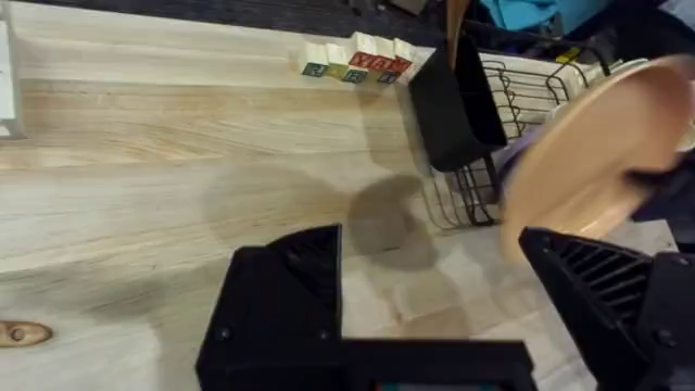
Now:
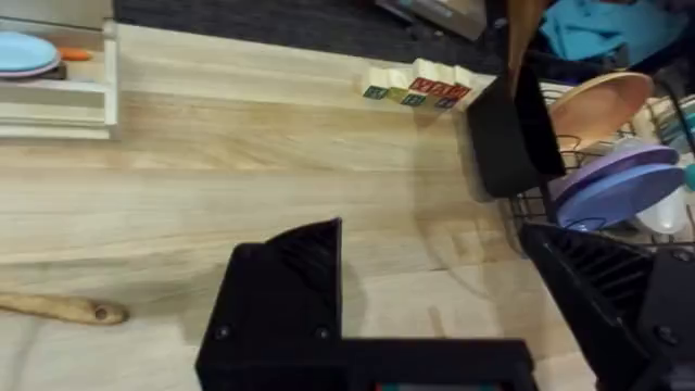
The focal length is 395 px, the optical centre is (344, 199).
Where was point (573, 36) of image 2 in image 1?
[511, 7]
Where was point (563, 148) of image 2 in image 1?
[504, 118]
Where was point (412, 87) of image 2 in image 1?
[352, 62]
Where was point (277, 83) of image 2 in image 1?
[206, 63]
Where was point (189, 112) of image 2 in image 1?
[106, 100]
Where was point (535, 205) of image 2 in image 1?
[481, 177]
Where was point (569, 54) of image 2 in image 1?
[508, 24]
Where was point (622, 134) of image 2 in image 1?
[559, 101]
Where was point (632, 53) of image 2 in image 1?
[566, 22]
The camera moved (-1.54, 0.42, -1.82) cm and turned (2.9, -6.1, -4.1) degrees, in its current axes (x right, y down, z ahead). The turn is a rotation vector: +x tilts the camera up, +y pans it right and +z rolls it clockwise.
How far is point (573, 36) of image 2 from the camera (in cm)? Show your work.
Match in image 1: (511, 7)
Lens distortion: small
Without the rotation = (511, 7) rotated by (-2.9, 6.1, 4.1) degrees = (572, 36)
Disparity in x = 572 - 573 = -1 px, too small to triangulate
Depth ~ 193.8 cm
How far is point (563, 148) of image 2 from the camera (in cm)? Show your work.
Match in image 1: (504, 118)
Lens distortion: small
Without the rotation = (504, 118) rotated by (-2.9, 6.1, 4.1) degrees = (559, 149)
Disparity in x = 559 - 563 = -4 px, too small to triangulate
Depth ~ 66.9 cm
